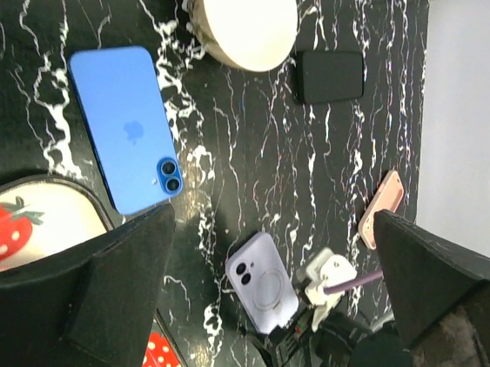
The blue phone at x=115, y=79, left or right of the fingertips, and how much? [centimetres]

Around 14.3 cm to the left.

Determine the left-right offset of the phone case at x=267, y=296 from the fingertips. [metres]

Maybe 0.015 m to the left.

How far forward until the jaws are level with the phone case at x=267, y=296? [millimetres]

Roughly 82 mm ahead of the tips.

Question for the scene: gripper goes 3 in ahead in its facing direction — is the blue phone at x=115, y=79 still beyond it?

Yes

